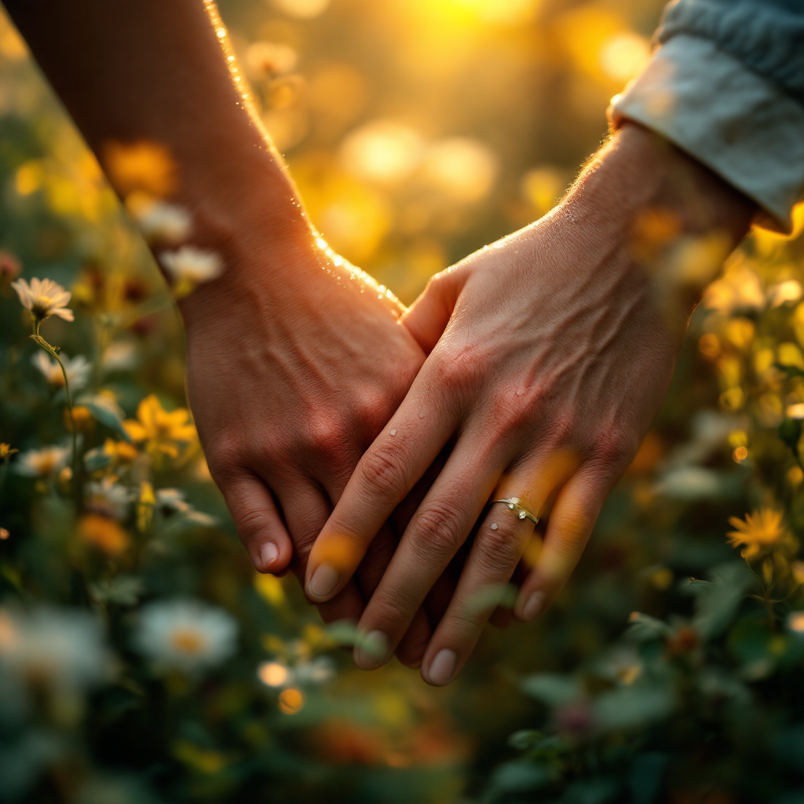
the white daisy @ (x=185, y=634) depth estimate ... 33.9 cm
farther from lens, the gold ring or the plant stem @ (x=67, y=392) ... The gold ring
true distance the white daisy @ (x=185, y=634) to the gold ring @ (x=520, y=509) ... 14.5 cm
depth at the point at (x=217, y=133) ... 39.8 cm
